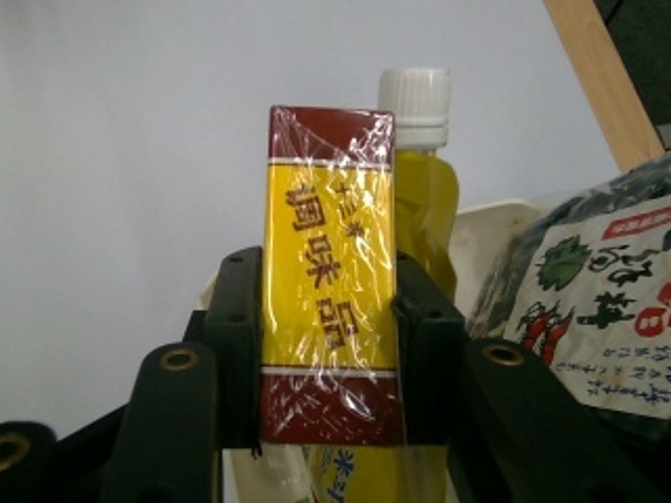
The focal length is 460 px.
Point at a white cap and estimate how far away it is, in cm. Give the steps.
Location: (414, 89)
Edges: (384, 108), (447, 108)
Span in the image = 447 - 384 = 63 px
Physical span ~ 1.7 cm
Distance = focal length * physical span / span in the image = 460 * 1.7 / 63 = 12.4 cm
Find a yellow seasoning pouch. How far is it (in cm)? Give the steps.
Location: (330, 390)
Edges: (331, 110), (331, 443)
Span in the image = 443 - 110 = 333 px
Physical span ~ 6.4 cm
Distance = focal length * physical span / span in the image = 460 * 6.4 / 333 = 8.8 cm
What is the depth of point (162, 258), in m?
0.299
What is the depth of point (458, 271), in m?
0.325
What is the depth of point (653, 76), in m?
1.297
